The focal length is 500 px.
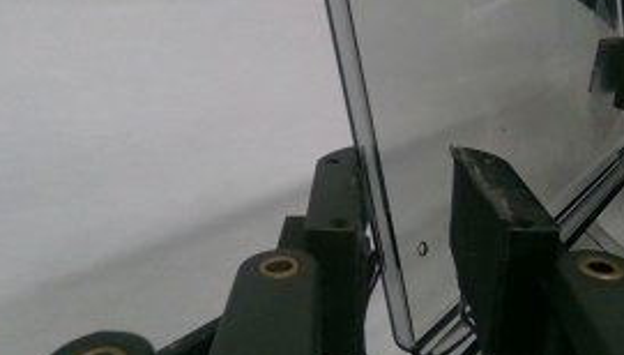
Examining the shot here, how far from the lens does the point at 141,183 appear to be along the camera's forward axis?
0.156 m

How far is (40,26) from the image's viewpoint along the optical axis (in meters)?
0.186

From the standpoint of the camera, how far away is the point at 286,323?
0.198 feet

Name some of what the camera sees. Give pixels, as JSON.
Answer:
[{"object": "clear lid", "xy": [480, 56]}]

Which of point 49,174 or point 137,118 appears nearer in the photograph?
point 49,174

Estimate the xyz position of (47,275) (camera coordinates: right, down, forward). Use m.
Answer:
(-0.064, 0.024, 0.128)

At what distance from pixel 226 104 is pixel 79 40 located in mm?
56

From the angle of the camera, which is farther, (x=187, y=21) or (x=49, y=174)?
(x=187, y=21)

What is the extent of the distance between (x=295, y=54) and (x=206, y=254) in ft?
0.398

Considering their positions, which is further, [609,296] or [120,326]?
[120,326]

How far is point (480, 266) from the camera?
80mm

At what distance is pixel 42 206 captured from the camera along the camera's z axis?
0.458ft

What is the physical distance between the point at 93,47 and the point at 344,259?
150 millimetres

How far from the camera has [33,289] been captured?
0.409 feet

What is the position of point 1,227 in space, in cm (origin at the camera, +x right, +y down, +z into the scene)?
(-7.7, 1.3, 13.2)

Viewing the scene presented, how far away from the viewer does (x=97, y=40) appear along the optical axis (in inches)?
7.55

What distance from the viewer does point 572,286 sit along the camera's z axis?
0.207 feet

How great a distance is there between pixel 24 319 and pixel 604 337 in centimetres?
11.9
